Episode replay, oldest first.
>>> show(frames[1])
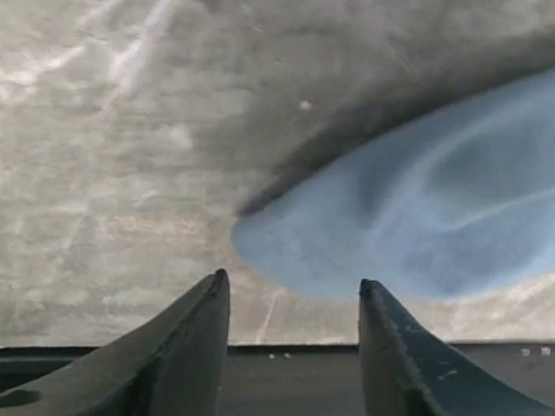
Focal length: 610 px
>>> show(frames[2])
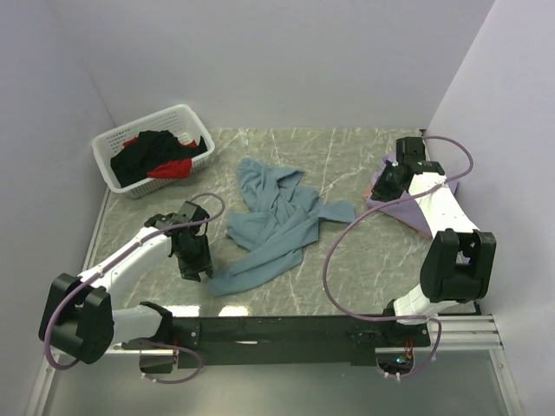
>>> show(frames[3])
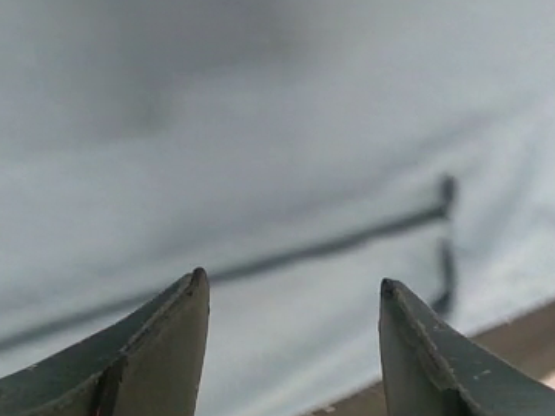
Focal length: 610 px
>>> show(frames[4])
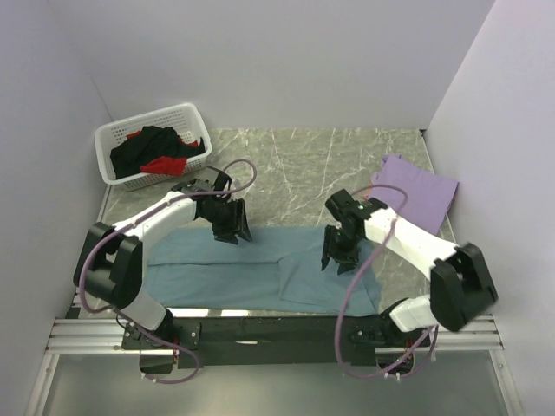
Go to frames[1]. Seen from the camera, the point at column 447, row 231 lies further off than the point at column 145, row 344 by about 79 mm.
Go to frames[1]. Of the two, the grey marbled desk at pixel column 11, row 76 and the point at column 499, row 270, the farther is the point at column 499, row 270.
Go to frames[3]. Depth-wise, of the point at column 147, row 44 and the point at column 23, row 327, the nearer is the point at column 147, row 44.
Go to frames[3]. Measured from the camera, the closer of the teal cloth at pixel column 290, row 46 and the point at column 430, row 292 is the teal cloth at pixel column 290, row 46.
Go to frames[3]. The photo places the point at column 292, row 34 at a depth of 189 mm.
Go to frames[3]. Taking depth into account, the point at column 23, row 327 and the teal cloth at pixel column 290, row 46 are 131 mm apart.
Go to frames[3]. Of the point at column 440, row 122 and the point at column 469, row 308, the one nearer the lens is the point at column 440, row 122.
